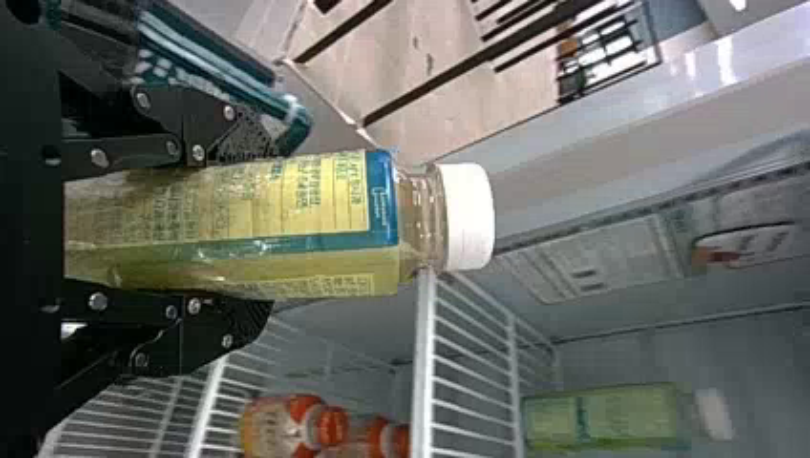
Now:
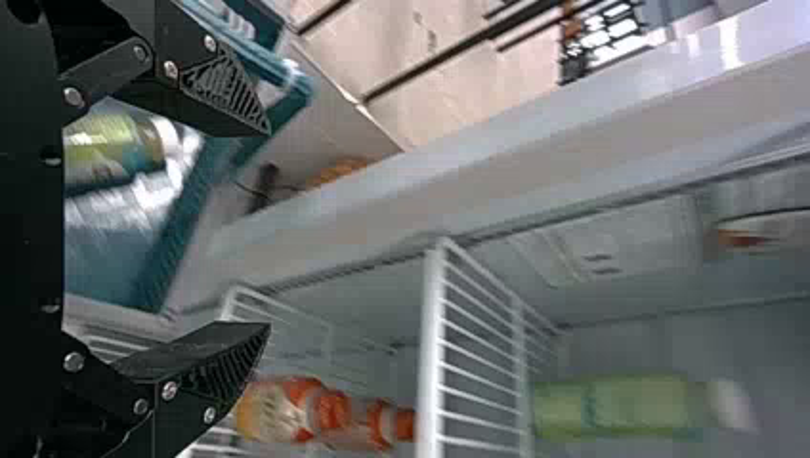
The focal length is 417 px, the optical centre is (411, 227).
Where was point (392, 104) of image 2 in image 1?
[391, 126]
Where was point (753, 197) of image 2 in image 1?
[721, 215]
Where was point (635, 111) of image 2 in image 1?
[603, 140]
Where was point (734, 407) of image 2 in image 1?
[718, 416]
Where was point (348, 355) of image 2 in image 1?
[350, 374]
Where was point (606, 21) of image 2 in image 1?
[602, 39]
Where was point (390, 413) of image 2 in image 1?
[389, 429]
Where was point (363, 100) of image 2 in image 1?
[363, 123]
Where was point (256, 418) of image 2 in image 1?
[258, 437]
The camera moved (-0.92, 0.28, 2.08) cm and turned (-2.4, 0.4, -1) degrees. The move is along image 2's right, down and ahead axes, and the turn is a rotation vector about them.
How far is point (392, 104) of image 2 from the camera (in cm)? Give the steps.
Same point in image 1: (391, 126)
Lens distortion: small
Corrected for the turn = (391, 126) rotated by (2.4, -0.4, 1) degrees = (390, 107)
Shift in y = 107 - 104 = 3 px, too small to triangulate
Depth by eye ≈ 141.5 cm
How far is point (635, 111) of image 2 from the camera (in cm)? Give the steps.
Same point in image 1: (603, 140)
Lens distortion: small
Corrected for the turn = (603, 140) rotated by (2.4, -0.4, 1) degrees = (603, 125)
Shift in x = 603 - 635 = -32 px
Pixels from centre = 603 - 411 = 192 px
Depth = (focal length · move right - pixels from centre · move ahead) / shift = (417 · (-0.92) - 192 · 2.08) / (-32) = (-383.64 - 399.36) / (-32) = -783 / (-32) = 24.5 cm
